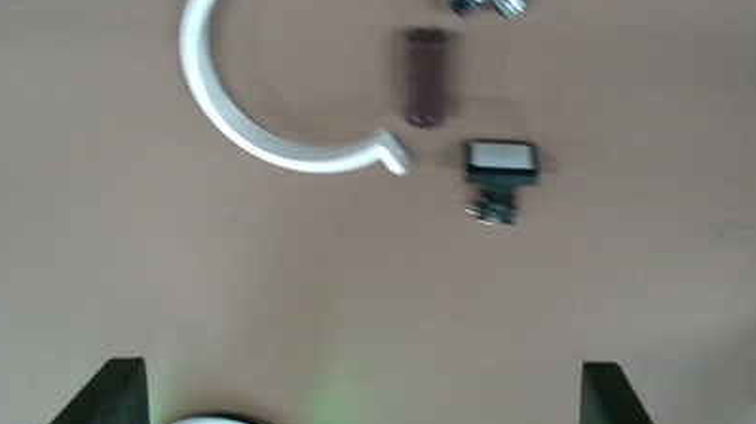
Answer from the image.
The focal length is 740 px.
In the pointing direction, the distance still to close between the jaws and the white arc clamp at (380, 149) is 14 inches.
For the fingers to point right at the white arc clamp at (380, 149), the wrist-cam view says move up.
